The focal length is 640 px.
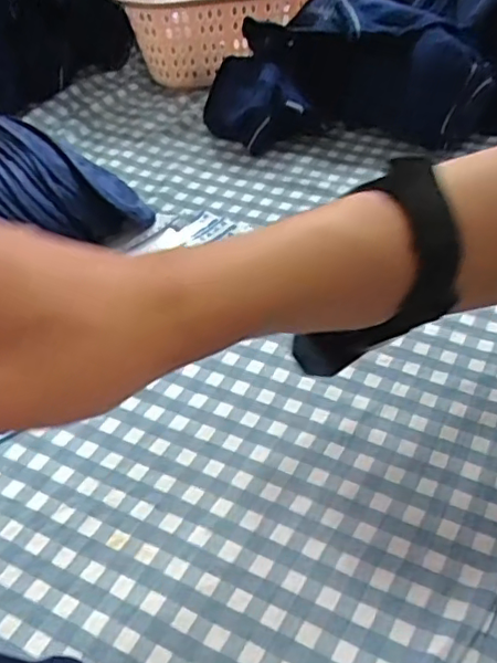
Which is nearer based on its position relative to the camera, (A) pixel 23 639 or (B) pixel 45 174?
(A) pixel 23 639

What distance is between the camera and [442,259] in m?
0.276

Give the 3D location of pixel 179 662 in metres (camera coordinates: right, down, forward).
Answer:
(-0.032, 0.152, 0.287)

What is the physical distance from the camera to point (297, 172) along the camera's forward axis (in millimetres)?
599

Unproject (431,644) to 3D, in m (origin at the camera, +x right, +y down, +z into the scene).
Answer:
(0.083, 0.143, 0.281)

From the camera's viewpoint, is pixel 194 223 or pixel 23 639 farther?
pixel 194 223

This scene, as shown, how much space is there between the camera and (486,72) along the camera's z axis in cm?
56.6

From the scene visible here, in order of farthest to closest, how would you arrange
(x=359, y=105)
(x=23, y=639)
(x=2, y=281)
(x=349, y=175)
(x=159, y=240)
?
(x=359, y=105)
(x=349, y=175)
(x=159, y=240)
(x=23, y=639)
(x=2, y=281)

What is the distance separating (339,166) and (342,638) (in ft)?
1.417

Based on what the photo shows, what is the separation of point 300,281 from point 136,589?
177mm

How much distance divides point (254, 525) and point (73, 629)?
102 mm

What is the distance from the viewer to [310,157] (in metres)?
0.621

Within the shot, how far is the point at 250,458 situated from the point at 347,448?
5.7 centimetres

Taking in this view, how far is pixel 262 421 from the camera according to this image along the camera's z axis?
1.275 ft

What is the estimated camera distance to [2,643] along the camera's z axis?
0.983 ft

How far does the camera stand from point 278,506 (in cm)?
34.4

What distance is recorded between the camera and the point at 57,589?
0.319 metres

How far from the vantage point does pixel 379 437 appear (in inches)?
14.70

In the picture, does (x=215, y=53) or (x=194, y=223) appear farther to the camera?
(x=215, y=53)

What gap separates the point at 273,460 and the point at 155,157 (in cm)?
38.1

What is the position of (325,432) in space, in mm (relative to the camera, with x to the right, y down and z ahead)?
(46, 61, 378)

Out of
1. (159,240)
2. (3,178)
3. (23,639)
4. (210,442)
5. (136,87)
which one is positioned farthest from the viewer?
(136,87)

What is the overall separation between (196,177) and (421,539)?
1.315ft
